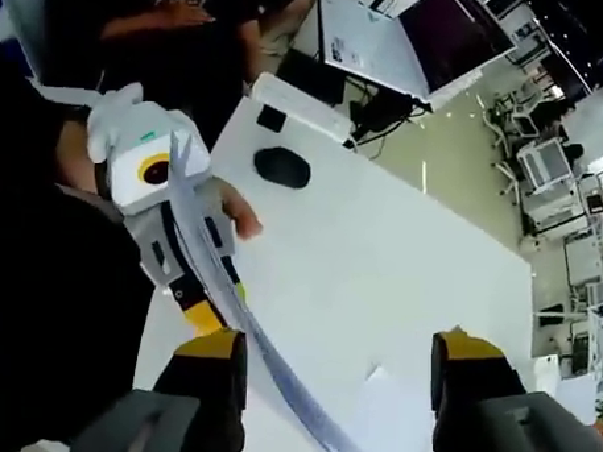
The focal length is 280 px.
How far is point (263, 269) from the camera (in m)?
0.401
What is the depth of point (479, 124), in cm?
323.3
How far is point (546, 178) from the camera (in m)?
2.311
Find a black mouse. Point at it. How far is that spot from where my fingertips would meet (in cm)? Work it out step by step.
Where the fingertips would meet: pixel (361, 323), depth ≈ 12.8 cm
Black mouse: pixel (280, 166), depth ≈ 45.8 cm
Forward = object depth − fingertip depth = 45.8 − 12.8 = 33.0 cm
Right of the fingertips ≈ -10.9 cm
Down from the fingertips ≈ -13.0 cm
Total distance = √(forward² + right² + down²) = √(33.0² + (-10.9)² + (-13.0)²) = 37.1 cm
